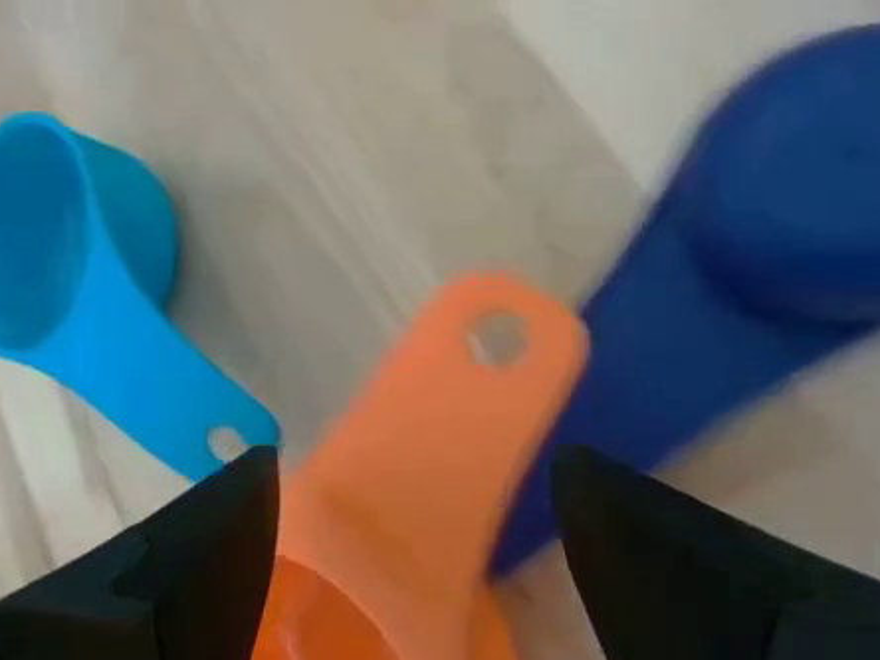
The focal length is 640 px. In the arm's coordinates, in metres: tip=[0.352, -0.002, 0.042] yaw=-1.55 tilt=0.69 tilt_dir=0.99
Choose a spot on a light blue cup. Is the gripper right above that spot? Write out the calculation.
Light blue cup: at (64, 224)
Going straight down, the gripper lands at: (417, 469)
Error right in the image ≈ -0.153 m
Error up in the image ≈ 0.067 m
Image right, in the arm's axes = (cos(yaw), sin(yaw)) = (cos(-1.55), sin(-1.55)) = (0.021, -1.000)
Image up, in the arm's axes = (-sin(yaw), cos(yaw)) = (1.000, 0.021)
Move = error right × image right + error up × image up = -0.153 × (0.021, -1.000) + 0.067 × (1.000, 0.021) = (0.064, 0.154) m
New position = tip + move = (0.352, -0.002) + (0.064, 0.154) = (0.416, 0.152) m
Length of the move = √(0.064² + 0.154²) = 0.167 m
Lined up (within 0.02 m)? 0.167 ≥ 0.02, so no
